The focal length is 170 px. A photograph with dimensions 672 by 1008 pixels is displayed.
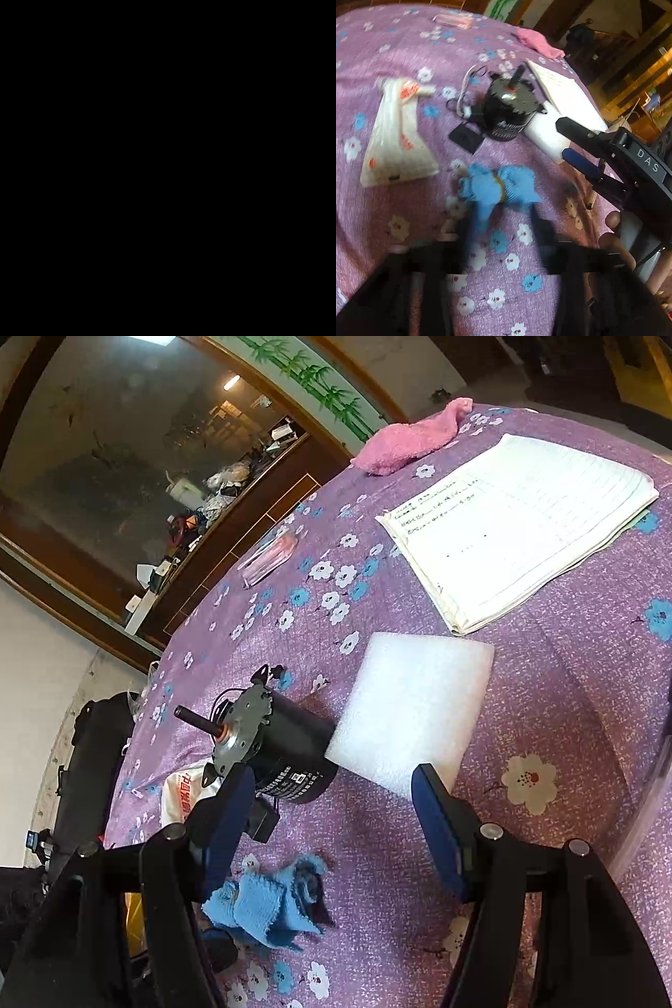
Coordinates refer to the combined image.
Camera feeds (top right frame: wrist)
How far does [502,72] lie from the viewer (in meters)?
0.264

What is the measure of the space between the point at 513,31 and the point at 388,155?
550 mm

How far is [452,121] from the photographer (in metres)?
0.177

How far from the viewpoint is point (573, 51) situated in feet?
7.753

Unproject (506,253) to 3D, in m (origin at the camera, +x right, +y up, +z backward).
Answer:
(0.002, -0.080, -0.141)

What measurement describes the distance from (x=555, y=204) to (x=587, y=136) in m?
0.095

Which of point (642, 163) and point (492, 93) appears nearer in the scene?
point (642, 163)

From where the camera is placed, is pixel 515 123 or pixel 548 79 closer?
pixel 515 123

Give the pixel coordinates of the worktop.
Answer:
(370, 38)

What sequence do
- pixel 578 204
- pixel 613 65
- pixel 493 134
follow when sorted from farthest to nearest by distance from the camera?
pixel 613 65, pixel 578 204, pixel 493 134

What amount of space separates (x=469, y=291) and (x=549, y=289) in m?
0.086

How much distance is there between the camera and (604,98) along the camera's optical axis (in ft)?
5.506

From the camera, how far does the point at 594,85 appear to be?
181.6cm

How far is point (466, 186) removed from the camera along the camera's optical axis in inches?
5.30

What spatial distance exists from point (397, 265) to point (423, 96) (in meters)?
0.177

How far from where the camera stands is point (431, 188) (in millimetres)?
137

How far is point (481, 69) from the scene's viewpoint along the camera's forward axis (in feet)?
0.768

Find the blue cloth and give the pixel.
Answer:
[497, 185]

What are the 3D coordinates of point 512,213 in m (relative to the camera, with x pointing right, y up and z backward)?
(0.008, -0.045, -0.162)
